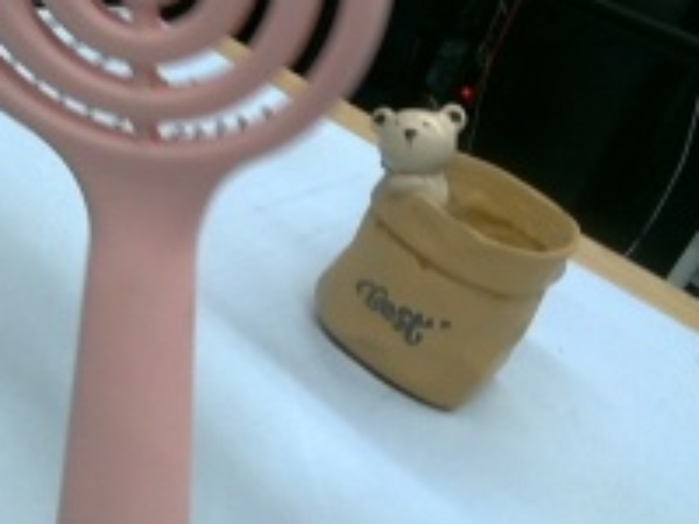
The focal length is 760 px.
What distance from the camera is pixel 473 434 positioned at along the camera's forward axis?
300mm

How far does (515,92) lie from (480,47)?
0.531 ft

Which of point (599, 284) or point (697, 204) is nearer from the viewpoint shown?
point (599, 284)

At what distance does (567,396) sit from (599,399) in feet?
0.05

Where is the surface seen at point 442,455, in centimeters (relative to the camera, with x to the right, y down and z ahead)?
(3.2, 6.9, 28.4)

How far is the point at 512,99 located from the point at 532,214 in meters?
1.67

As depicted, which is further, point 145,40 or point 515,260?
point 515,260

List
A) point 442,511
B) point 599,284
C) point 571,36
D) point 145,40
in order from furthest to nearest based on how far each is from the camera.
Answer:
point 571,36
point 599,284
point 442,511
point 145,40

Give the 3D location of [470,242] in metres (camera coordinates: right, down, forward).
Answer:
(0.041, -0.007, 0.269)

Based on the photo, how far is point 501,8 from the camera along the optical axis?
188.7cm

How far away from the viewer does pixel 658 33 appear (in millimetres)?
1086

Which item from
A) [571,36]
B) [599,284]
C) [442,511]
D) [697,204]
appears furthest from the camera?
[571,36]

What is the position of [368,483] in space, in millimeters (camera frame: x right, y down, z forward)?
(6, 73, 260)

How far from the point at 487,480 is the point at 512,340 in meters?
0.05

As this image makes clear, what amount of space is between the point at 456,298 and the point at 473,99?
5.917 ft

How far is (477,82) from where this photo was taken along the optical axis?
6.542 ft

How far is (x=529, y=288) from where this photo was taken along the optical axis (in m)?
0.28

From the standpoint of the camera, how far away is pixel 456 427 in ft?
0.99

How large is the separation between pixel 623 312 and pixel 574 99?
4.735 feet

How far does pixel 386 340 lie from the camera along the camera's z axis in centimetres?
29.6

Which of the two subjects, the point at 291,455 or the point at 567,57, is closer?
the point at 291,455

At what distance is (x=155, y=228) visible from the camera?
0.392 feet

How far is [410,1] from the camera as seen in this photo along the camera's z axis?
1.74 meters
